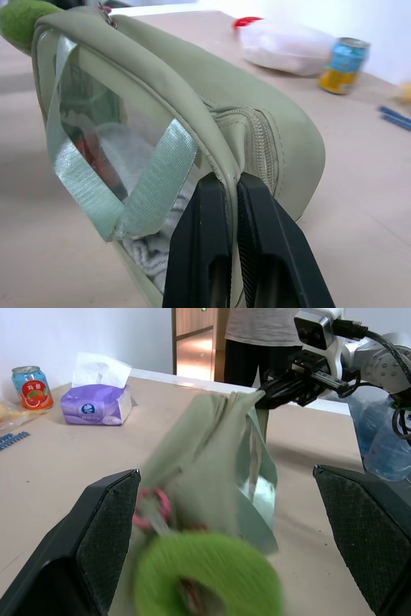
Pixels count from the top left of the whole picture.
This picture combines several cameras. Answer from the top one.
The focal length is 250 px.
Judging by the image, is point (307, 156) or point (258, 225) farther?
point (307, 156)

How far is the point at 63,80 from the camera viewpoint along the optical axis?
175mm

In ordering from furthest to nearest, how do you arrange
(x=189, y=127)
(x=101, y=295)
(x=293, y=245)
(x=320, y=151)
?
(x=101, y=295) > (x=320, y=151) > (x=189, y=127) > (x=293, y=245)

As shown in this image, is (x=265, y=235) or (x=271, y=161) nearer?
(x=265, y=235)

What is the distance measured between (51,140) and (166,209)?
0.385 ft

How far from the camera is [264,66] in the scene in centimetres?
52.7

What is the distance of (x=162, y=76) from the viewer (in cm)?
11.0

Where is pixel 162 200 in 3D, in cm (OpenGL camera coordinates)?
(-1.8, -2.2, -12.0)

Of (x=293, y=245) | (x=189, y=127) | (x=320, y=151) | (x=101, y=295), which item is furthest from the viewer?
(x=101, y=295)

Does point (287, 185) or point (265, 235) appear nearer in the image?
point (265, 235)

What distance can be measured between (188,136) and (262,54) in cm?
45.5

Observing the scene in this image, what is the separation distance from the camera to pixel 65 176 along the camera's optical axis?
6.75 inches

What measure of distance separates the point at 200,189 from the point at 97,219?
0.108m

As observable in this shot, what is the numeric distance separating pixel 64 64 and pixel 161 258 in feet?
0.486

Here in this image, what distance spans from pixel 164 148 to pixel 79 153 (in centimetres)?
10.1

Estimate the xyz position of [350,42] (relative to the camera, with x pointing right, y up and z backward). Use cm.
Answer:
(25.7, 19.2, -43.1)

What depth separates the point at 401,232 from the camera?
0.248 m

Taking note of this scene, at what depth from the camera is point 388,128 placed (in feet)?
1.294

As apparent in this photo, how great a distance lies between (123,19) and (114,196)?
0.402ft

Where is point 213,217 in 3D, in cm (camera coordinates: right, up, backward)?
(0.3, -1.7, -6.8)

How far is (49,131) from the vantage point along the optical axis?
186 millimetres

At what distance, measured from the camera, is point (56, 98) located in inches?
7.22

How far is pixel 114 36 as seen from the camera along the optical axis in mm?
132
